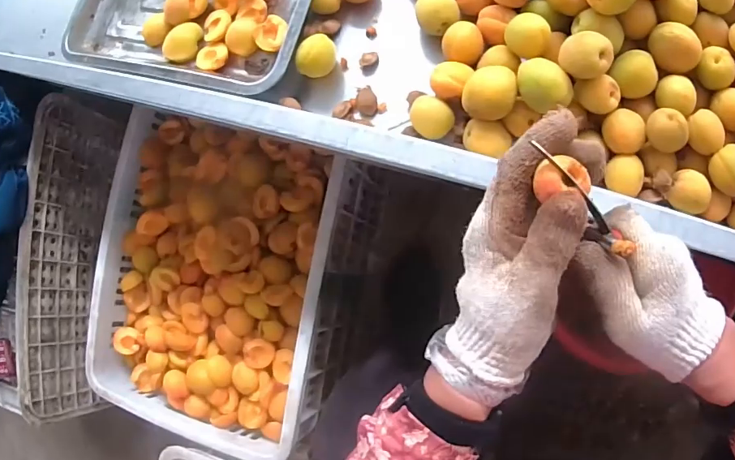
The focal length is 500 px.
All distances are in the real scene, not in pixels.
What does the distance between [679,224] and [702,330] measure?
107 millimetres

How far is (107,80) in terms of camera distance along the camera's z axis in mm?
469

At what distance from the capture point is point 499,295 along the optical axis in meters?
0.264

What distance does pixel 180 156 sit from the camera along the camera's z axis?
0.731 meters

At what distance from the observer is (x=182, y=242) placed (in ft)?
2.284

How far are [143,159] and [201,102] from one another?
11.98 inches

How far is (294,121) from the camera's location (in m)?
0.414

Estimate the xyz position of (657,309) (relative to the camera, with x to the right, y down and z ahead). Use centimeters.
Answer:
(16.8, 4.8, 25.2)

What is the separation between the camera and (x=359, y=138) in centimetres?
39.8

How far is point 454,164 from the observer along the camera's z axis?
1.232 ft

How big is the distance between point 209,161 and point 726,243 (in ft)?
2.078

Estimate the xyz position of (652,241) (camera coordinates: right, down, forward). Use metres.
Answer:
(0.166, 0.008, 0.257)

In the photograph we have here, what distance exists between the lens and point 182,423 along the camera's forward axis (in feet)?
2.008

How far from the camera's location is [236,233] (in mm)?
623

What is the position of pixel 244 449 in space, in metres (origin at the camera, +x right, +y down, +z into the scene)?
(-0.158, 0.274, 0.569)

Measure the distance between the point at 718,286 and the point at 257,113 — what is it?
1.723 feet

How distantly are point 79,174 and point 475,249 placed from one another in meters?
0.705
